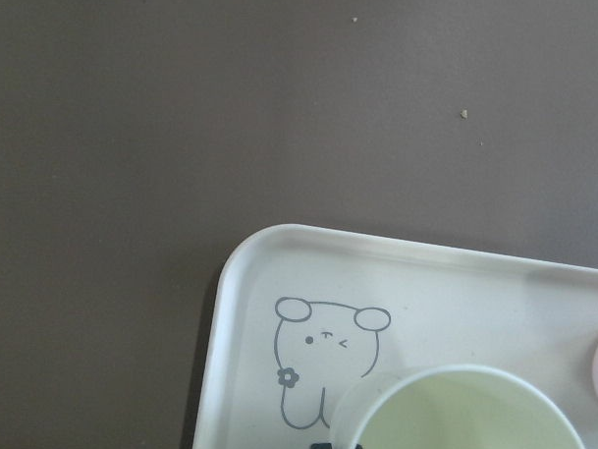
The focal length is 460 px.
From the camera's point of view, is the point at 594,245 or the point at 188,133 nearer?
the point at 188,133

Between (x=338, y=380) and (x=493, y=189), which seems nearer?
(x=338, y=380)

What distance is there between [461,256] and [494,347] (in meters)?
0.051

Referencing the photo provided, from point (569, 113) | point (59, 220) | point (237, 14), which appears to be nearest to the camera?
point (59, 220)

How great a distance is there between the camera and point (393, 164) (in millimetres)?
246

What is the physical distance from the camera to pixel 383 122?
0.248 meters

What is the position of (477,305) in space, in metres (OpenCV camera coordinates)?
(0.096, 0.043, 0.243)

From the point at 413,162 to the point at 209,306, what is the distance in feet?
0.432

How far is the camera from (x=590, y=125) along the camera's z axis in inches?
10.44

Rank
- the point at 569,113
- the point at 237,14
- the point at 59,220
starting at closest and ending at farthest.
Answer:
the point at 59,220 < the point at 237,14 < the point at 569,113

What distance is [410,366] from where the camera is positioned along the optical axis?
234 millimetres

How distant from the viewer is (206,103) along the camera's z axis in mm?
236

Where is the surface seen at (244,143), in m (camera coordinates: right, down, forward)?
(-0.028, -0.042, 0.236)

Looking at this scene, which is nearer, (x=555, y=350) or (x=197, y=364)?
(x=197, y=364)

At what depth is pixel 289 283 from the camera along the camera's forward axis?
0.757 feet

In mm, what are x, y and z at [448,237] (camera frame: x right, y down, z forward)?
(81, 7, 246)

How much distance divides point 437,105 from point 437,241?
75 mm

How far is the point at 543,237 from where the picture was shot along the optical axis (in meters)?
0.254

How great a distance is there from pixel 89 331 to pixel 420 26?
237 millimetres

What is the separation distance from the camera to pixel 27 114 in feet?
0.733

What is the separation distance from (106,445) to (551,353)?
23.2cm

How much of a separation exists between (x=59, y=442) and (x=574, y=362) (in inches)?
10.45

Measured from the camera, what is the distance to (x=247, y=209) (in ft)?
0.765
